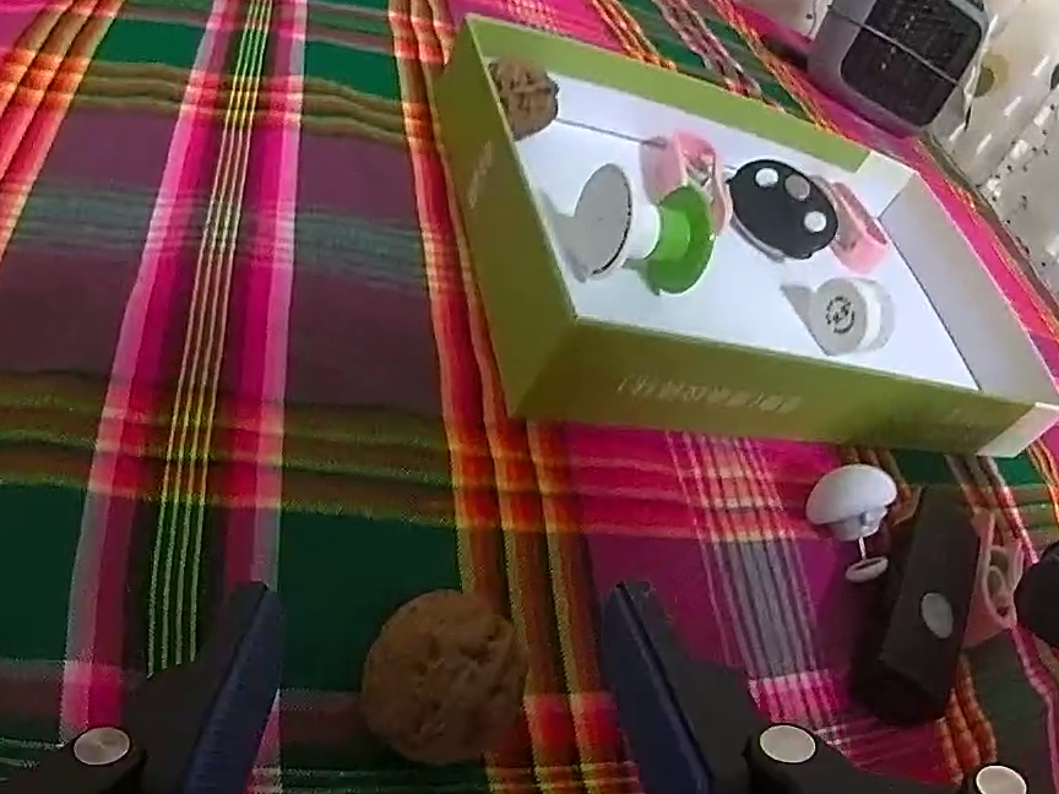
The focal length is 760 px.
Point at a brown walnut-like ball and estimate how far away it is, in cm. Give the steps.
Location: (444, 665)
Endpoints: (376, 639), (514, 722)
Size in the image = √((514 − 376)² + (722 − 639)²) = 161 px
Actual size ≈ 2.7 cm
Distance = focal length × actual size / size in the image = 760 × 2.7 / 161 = 12.7 cm
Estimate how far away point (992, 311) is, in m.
0.268
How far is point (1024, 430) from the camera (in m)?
0.231
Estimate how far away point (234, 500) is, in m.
0.145
